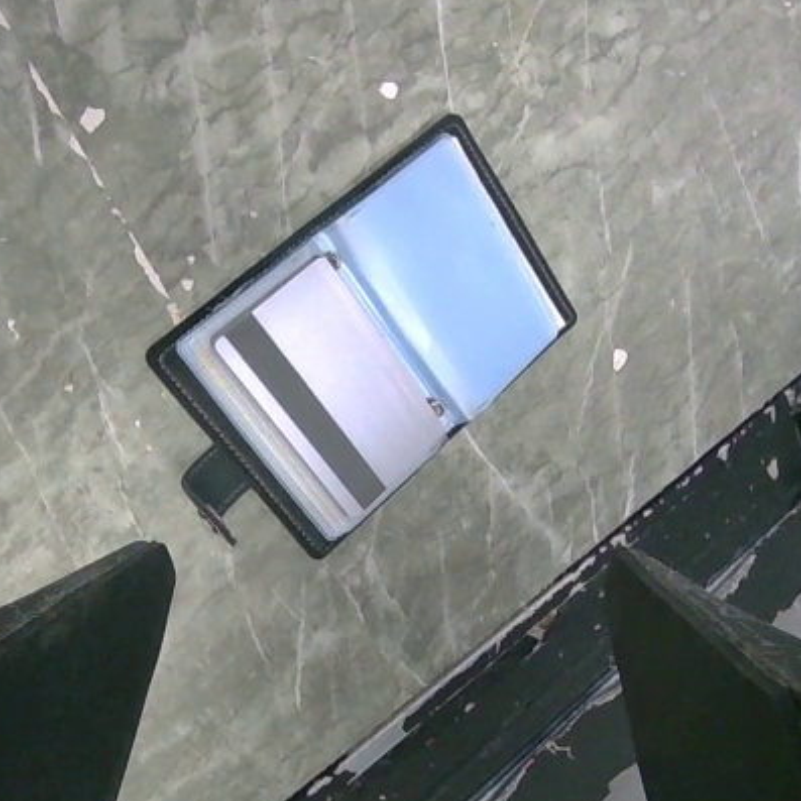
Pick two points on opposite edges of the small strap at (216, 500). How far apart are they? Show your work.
True span ≈ 2.3 cm
Endpoints: (200, 515), (247, 474)
Apparent span = √((247 - 200)² + (515 - 474)²) = 62 px
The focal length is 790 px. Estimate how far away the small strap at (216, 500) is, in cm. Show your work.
Depth = focal length × true span / apparent span = 790 × 2.3 / 62 = 29.3 cm
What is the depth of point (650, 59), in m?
0.367
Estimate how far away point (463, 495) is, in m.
0.345
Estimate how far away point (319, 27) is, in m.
0.292
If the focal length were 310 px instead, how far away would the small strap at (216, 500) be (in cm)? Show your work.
Depth = focal length × true span / apparent span = 310 × 2.3 / 62 = 11.5 cm
